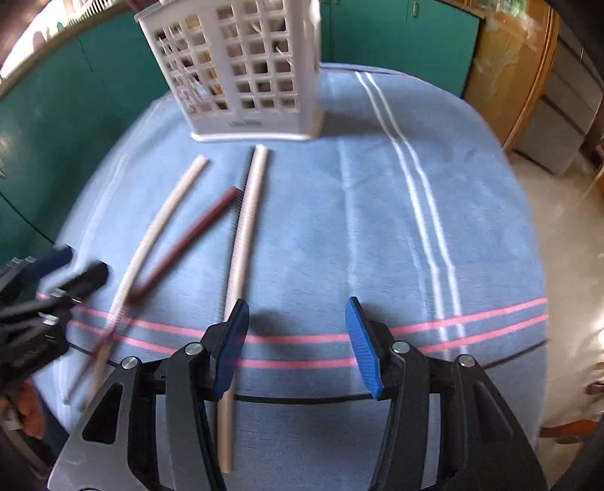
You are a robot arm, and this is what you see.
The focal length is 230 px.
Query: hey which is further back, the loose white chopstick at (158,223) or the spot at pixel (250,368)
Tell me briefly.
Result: The loose white chopstick at (158,223).
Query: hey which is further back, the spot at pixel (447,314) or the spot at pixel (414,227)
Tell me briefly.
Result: The spot at pixel (414,227).
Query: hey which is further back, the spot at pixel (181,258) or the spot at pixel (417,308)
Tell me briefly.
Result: The spot at pixel (181,258).
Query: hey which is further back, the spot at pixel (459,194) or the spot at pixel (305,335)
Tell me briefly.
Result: The spot at pixel (459,194).
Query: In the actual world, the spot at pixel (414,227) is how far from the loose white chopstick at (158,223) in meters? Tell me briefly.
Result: That's roughly 0.210 m.
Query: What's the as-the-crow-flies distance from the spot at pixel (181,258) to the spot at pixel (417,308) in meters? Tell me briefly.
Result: About 0.170 m apart.
